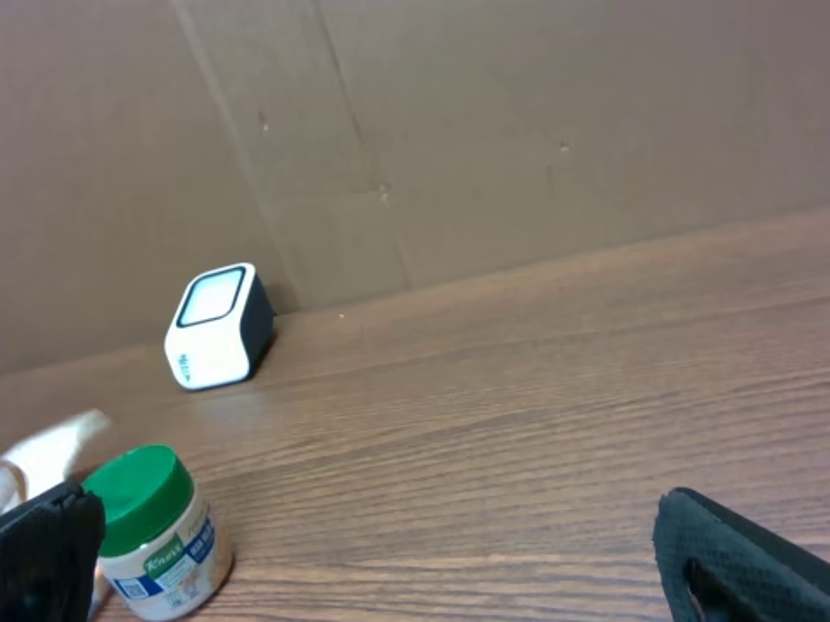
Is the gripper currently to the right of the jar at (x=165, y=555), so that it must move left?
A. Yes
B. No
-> A
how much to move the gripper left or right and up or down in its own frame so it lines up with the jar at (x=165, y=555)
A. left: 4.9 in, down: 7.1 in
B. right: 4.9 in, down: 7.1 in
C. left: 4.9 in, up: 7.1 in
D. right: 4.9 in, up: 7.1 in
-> A
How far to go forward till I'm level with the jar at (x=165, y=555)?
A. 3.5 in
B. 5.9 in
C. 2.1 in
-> B
